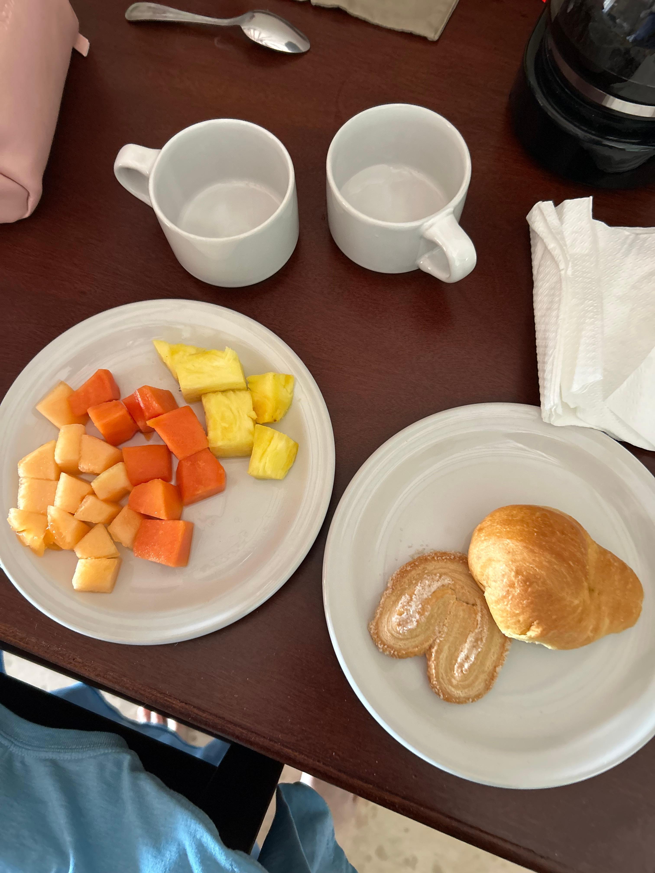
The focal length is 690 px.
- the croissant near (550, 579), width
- The croissant near (550, 579) is approximately 7.3 centimeters in width.
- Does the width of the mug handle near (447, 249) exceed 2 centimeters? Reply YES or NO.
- YES
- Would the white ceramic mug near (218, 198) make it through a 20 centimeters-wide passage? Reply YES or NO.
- YES
